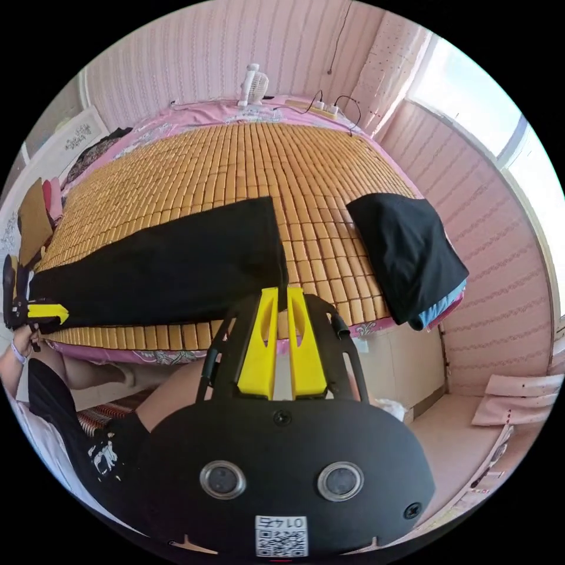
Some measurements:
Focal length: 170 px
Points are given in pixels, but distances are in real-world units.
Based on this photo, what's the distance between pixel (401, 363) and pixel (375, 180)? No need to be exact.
Around 1.07 m.

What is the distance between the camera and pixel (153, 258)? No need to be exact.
Around 0.25 m.

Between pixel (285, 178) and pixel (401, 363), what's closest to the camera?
Pixel (285, 178).

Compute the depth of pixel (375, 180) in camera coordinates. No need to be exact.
Around 0.43 m.

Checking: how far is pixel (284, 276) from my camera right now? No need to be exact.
Around 0.27 m.

